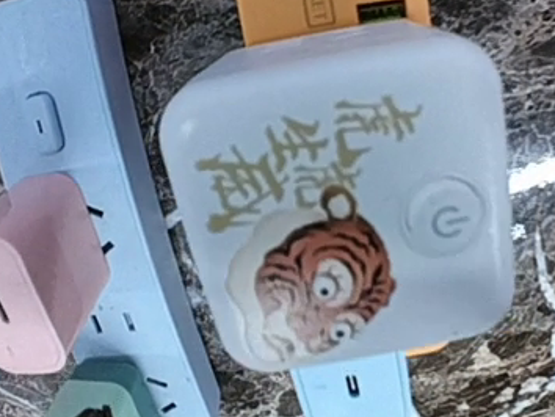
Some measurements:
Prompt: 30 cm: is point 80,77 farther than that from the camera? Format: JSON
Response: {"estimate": false}

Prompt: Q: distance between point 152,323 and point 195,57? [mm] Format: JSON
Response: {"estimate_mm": 89}

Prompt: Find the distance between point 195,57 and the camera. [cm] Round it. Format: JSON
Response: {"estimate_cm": 17}

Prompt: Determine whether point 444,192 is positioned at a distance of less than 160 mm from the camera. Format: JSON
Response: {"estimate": true}

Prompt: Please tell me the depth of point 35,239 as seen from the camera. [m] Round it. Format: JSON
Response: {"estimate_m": 0.13}

